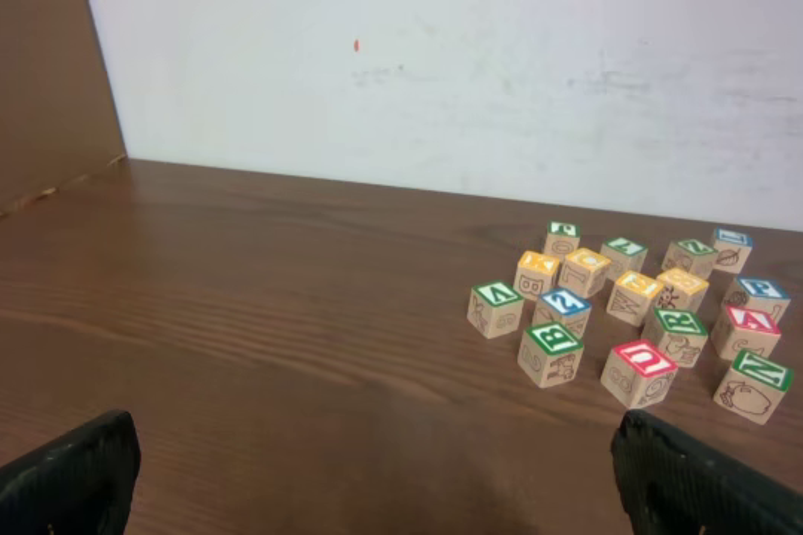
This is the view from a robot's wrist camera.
0.03 m of clearance, enough for the cube at (552, 348)? Return a boolean. False
What gripper opening do I need for the wooden block at (495, 305)? Approx. 0.039 m
